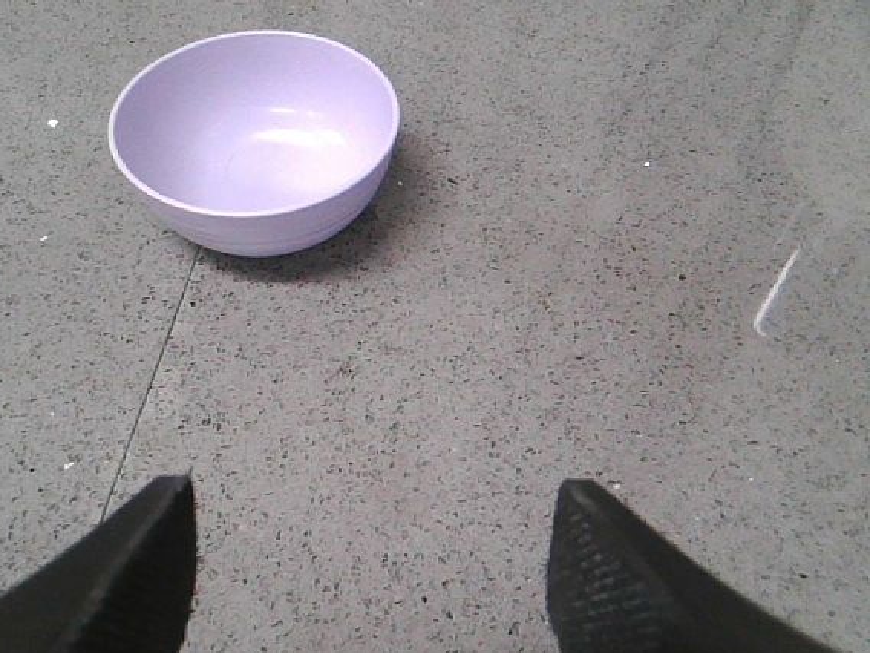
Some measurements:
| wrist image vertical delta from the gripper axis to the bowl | Up 1.1 inches |
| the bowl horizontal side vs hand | Left |
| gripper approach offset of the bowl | 12.5 inches |
